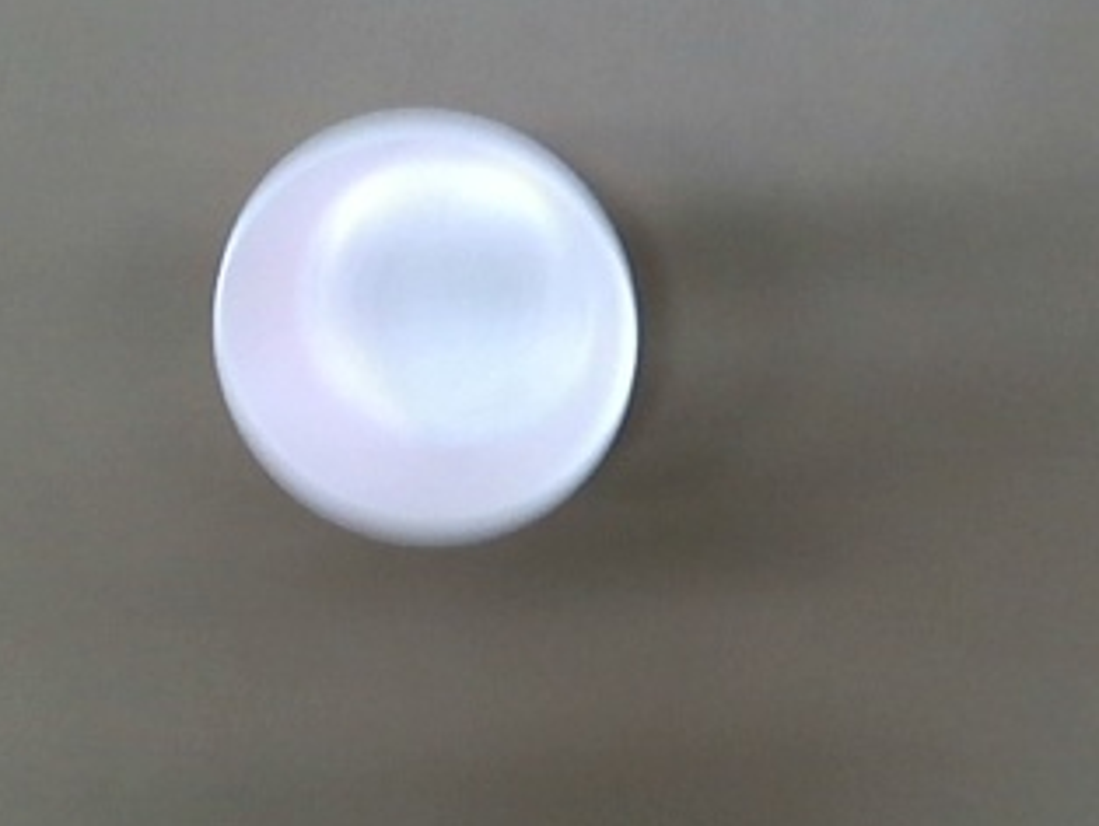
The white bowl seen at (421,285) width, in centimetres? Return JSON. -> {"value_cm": 12.6}
